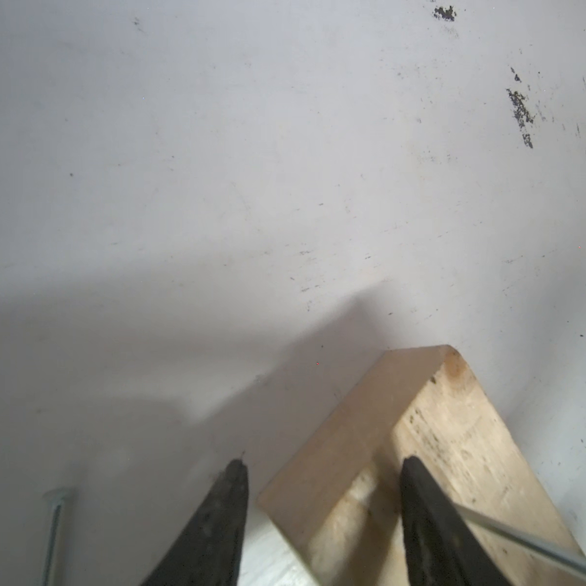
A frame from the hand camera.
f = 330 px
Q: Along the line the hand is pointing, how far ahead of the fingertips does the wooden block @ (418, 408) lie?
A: 15 millimeters
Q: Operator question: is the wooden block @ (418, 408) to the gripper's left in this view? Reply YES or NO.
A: NO
